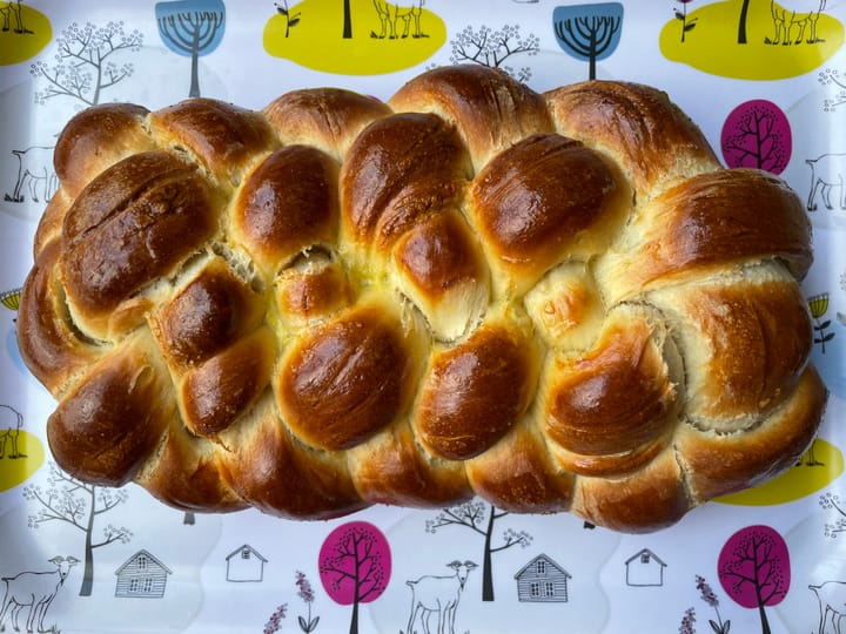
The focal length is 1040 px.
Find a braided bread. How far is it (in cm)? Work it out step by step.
Pixel: (423, 301)
Endpoints: (24, 289), (805, 318)
Apparent size = √((805 − 24)² + (318 − 289)²) = 782 px
Actual size ≈ 34.0 cm
Depth = focal length × actual size ÷ apparent size = 1040 × 34.0 ÷ 782 = 45.2 cm
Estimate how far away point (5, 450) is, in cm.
57.6
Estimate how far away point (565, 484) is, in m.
0.47
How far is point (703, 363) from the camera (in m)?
0.45
